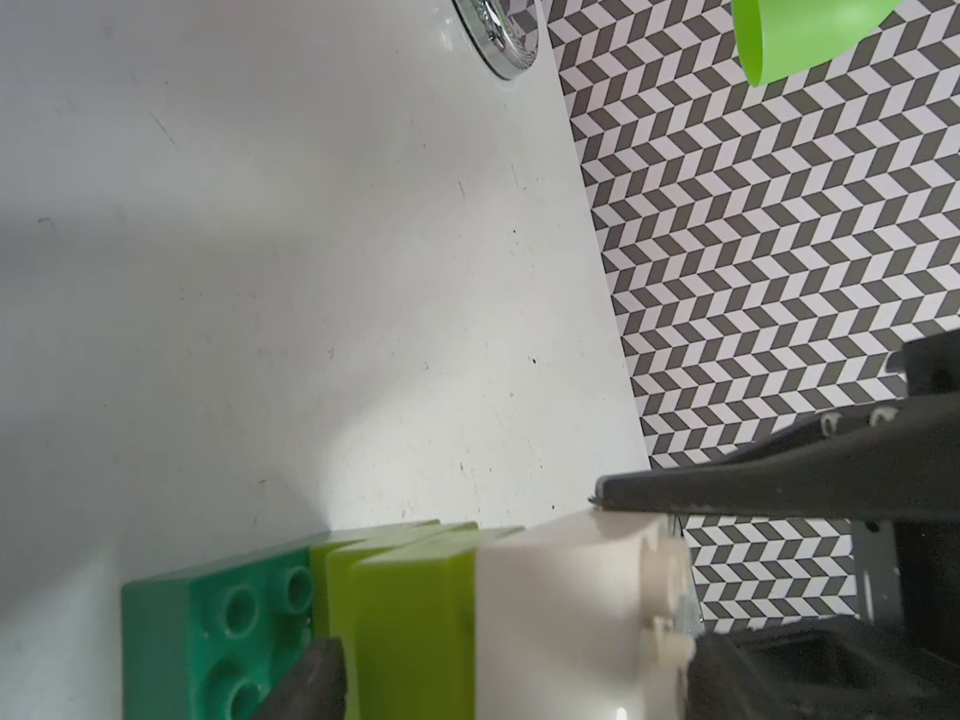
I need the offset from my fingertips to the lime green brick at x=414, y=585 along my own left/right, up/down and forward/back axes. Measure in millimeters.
Along the gripper's own axes, the lime green brick at x=414, y=585 is offset from the fingertips by 13 mm left, 8 mm up and 5 mm forward.

